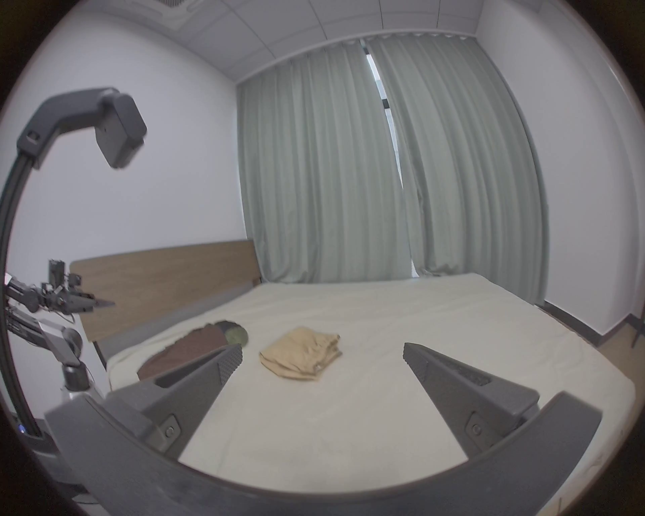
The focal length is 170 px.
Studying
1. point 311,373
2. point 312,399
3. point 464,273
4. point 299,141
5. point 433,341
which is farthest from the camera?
point 299,141

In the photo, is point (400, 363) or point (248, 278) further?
point (248, 278)

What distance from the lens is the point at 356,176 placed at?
1329 millimetres

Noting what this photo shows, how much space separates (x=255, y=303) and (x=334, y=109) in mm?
1735

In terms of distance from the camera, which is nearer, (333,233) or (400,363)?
(400,363)

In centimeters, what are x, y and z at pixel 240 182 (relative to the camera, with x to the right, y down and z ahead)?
(-85.3, -79.0, 163.0)

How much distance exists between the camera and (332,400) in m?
0.370

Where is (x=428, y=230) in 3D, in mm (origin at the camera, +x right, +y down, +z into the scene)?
(842, -222, 1241)

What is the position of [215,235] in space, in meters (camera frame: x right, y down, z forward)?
(-0.888, -0.192, 1.308)

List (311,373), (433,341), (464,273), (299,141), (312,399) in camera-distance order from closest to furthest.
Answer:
(312,399), (311,373), (433,341), (464,273), (299,141)

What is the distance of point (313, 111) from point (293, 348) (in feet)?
5.932

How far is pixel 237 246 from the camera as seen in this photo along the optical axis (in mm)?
1494

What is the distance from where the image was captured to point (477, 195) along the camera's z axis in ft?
3.385

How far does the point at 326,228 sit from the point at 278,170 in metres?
0.726

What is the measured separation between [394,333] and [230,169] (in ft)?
6.255

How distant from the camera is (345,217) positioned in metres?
1.399

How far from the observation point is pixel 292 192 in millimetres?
1540

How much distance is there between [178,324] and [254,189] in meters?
1.352

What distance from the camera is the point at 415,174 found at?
1169 millimetres

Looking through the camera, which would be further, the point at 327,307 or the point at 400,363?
the point at 327,307

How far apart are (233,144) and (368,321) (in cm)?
205.9

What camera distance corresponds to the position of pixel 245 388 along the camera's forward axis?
1.387ft

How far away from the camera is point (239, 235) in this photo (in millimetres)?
1582
